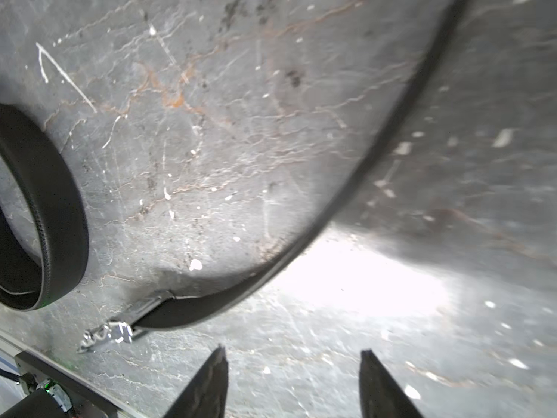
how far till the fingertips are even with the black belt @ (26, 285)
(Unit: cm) About 13.8 centimeters, forward only.
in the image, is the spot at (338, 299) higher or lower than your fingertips In the image, the spot at (338, 299) appears higher than the fingertips.
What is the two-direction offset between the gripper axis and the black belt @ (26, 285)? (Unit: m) Move the gripper 0.284 meters left and 0.086 meters down.
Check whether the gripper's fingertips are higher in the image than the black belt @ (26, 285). No.
